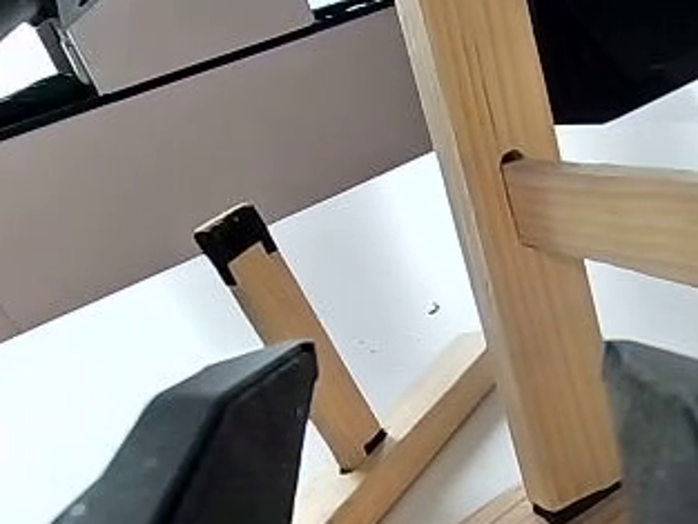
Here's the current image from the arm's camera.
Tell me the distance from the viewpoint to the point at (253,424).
0.083 metres.
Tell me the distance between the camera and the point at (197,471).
0.070 metres.
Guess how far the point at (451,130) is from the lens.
0.211 metres.
